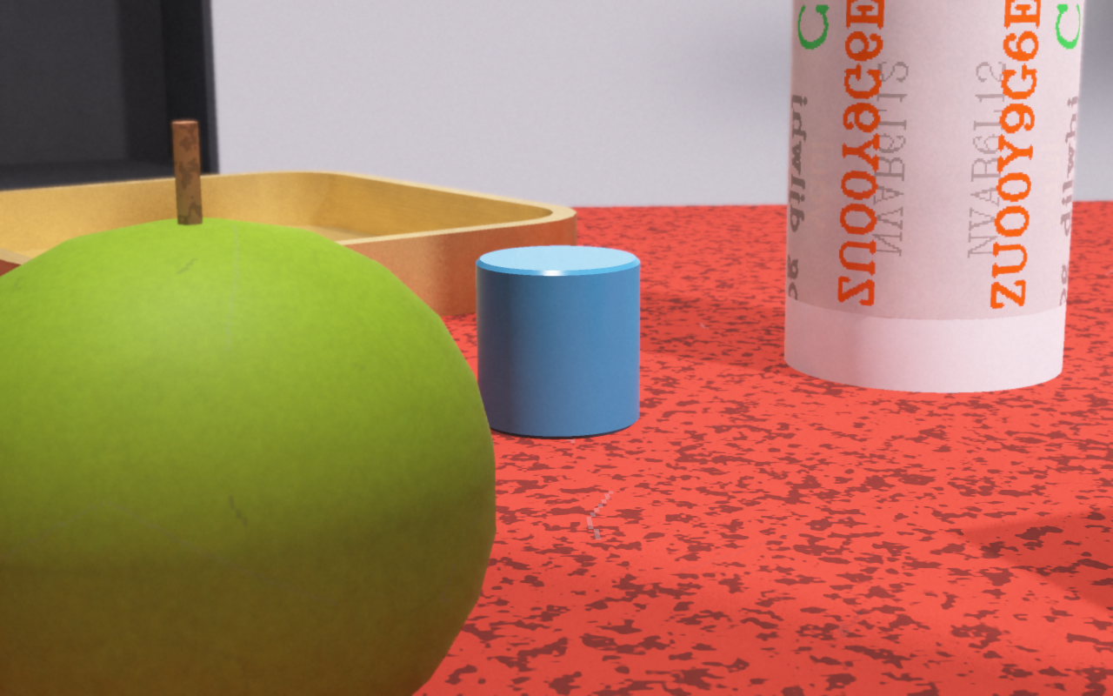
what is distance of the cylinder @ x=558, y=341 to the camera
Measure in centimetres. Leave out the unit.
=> 29.8
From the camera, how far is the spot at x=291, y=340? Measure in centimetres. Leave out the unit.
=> 15.3
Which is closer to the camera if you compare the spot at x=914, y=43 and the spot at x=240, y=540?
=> spot at x=240, y=540
